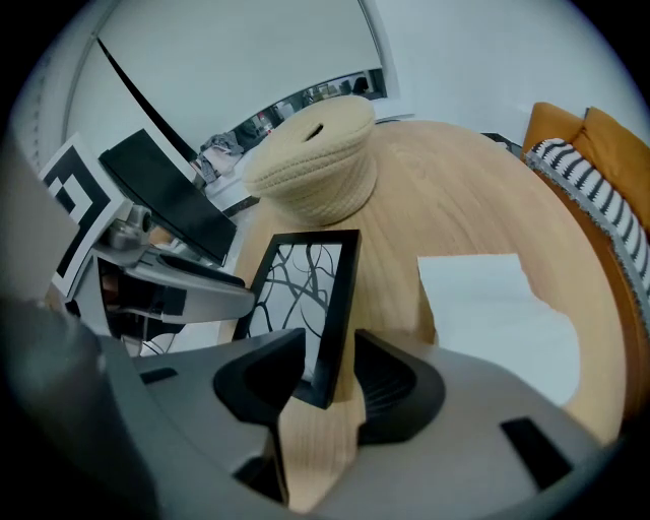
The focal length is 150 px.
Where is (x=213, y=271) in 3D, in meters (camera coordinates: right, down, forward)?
(-0.126, 0.016, 0.141)

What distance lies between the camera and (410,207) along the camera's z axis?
0.150 meters

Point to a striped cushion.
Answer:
[581,173]

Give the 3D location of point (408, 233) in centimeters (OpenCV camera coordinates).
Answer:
(7.6, -2.3, 13.6)

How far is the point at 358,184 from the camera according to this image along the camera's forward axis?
149mm

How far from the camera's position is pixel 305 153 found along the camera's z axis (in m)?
0.102

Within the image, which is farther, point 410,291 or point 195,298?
point 410,291

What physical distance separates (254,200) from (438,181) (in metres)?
1.391

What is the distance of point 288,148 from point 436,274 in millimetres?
186

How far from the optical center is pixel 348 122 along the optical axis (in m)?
0.120

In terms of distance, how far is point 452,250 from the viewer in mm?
112

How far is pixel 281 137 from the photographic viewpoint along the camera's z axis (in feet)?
0.554

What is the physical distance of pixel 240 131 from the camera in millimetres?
977

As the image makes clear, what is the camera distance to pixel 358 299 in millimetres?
123

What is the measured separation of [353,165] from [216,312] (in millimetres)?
168

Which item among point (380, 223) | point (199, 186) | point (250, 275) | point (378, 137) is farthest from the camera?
point (199, 186)

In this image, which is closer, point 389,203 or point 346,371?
point 346,371

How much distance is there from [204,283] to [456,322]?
0.540 feet
